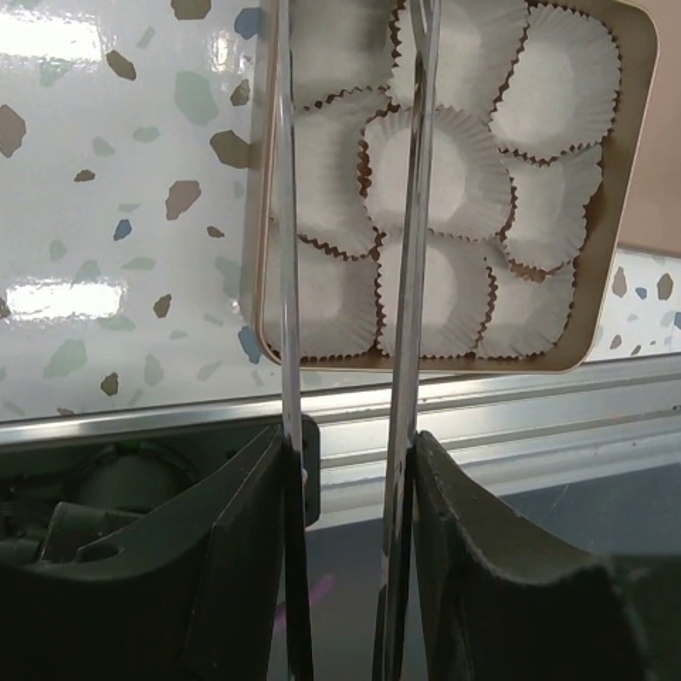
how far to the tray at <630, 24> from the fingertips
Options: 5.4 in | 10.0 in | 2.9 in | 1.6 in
10.0 in
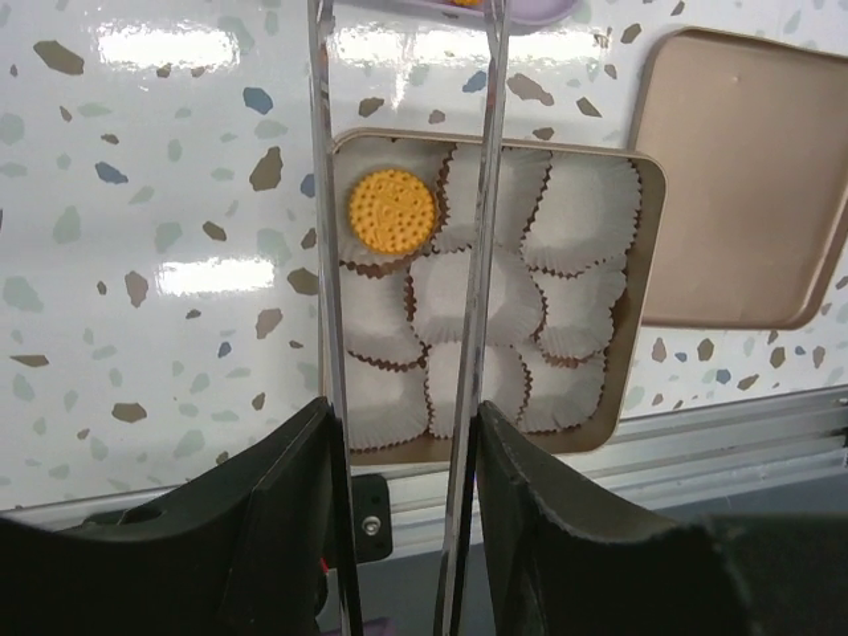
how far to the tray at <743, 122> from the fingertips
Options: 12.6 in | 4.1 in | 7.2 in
12.6 in
